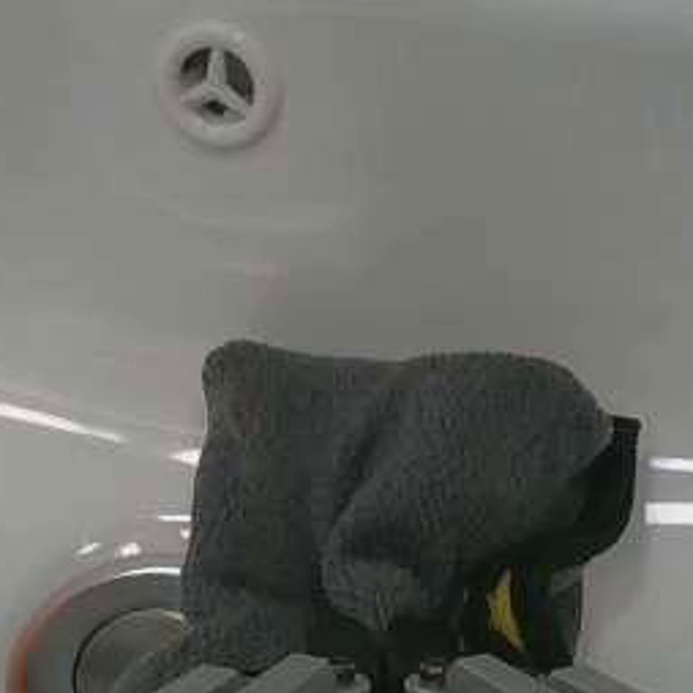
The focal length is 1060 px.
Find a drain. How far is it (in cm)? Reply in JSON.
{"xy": [214, 75], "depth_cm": 23.2}
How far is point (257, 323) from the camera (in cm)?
26.1
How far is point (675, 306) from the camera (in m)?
0.23
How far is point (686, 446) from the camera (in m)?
0.24
